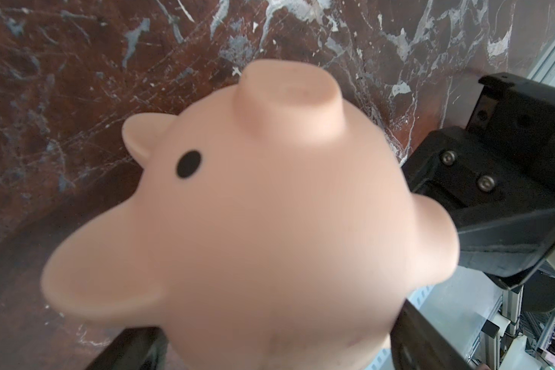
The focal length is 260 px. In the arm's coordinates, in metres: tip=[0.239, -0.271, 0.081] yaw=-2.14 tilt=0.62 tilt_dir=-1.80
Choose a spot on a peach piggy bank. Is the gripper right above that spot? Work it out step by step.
Peach piggy bank: at (272, 241)
Going straight down, the gripper lands at: (280, 311)
Gap right in the picture ≈ -0.015 m
Gap up in the picture ≈ 0.042 m
Picture right, in the arm's axes = (cos(yaw), sin(yaw)) = (cos(-2.14), sin(-2.14)) = (-0.539, -0.842)
Picture up, in the arm's axes = (-sin(yaw), cos(yaw)) = (0.842, -0.539)
Move = gap right × picture right + gap up × picture up = -0.015 × (-0.539, -0.842) + 0.042 × (0.842, -0.539) = (0.043, -0.010) m
New position = tip + move = (0.239, -0.271) + (0.043, -0.010) = (0.282, -0.281) m
Distance to move = √(0.043² + (-0.010)²) = 0.044 m
Lined up (within 0.02 m)? 0.044 ≥ 0.02, so no
